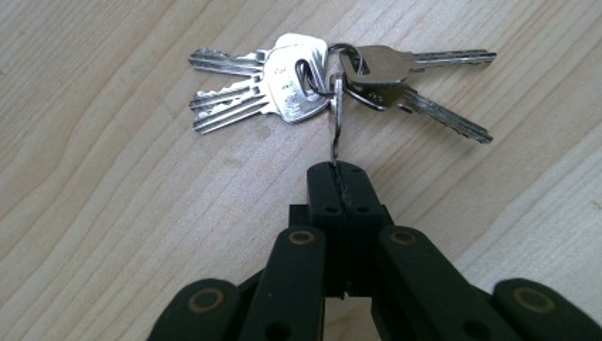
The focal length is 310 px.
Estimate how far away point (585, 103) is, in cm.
10.1
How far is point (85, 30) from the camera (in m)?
0.121
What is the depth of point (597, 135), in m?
0.101
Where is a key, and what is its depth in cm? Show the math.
Pixel: (381, 97)
Edge pixels: (346, 83), (479, 125)
Span in the image = sqrt((479 - 346)^2 + (125 - 83)^2) = 139 px
Physical span ≈ 4.7 cm
Depth = focal length * physical span / span in the image = 310 * 4.7 / 139 = 10.5 cm
